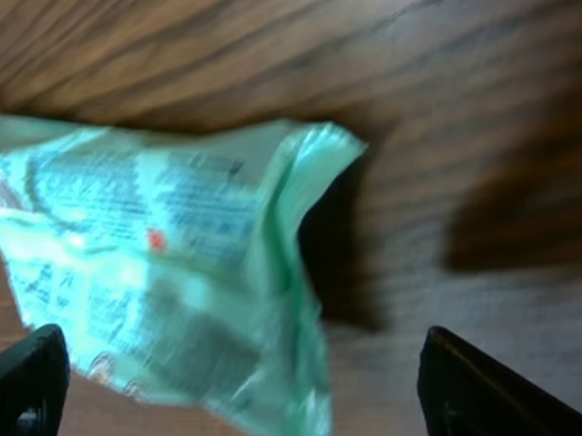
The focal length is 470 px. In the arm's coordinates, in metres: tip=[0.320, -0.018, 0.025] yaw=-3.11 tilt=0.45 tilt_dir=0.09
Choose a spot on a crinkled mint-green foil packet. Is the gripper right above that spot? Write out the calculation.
Crinkled mint-green foil packet: at (146, 218)
Spot straight below the gripper: (279, 290)
Error right in the image ≈ -0.037 m
Error up in the image ≈ 0.011 m
Image right, in the arm's axes = (cos(yaw), sin(yaw)) = (cos(-3.11), sin(-3.11)) = (-1.000, -0.032)
Image up, in the arm's axes = (-sin(yaw), cos(yaw)) = (0.032, -1.000)
Move = error right · image right + error up · image up = -0.037 · (-1.000, -0.032) + 0.011 · (0.032, -1.000) = (0.037, -0.010) m
New position = tip + move = (0.320, -0.018) + (0.037, -0.010) = (0.357, -0.028) m
Distance to move = √(0.037² + (-0.010)²) = 0.038 m
Lined up (within 0.02 m)? 0.038 ≥ 0.02, so no
